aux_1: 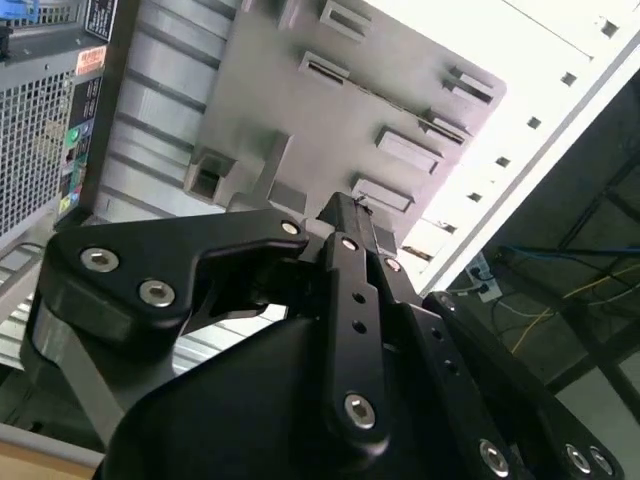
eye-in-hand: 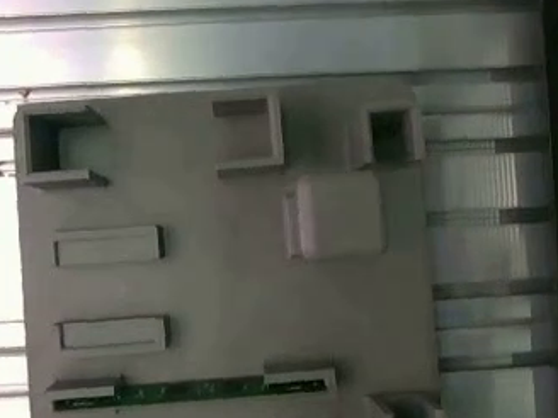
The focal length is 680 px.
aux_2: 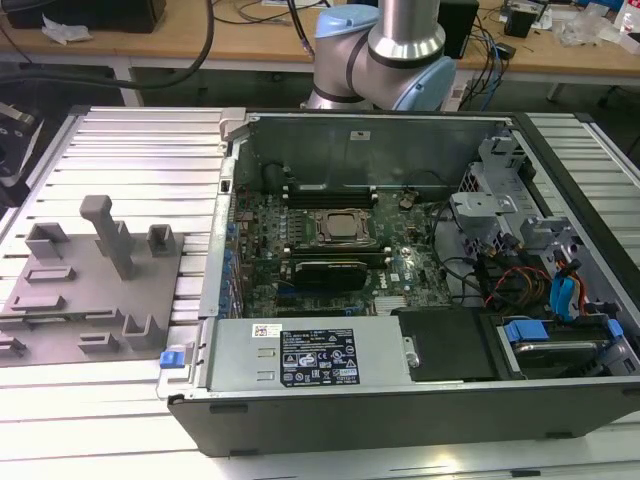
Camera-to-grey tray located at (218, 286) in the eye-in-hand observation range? 35.6cm.
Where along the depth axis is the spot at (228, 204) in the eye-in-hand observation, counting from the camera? 35.8cm.
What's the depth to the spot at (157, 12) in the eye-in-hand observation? 36.8cm.
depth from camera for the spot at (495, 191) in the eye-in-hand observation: 37.7cm.
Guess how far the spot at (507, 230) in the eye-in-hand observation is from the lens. 37.6cm.
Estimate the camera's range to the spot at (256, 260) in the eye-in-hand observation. 35.8cm.
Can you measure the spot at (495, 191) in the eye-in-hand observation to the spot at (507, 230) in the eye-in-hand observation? 2.3cm.
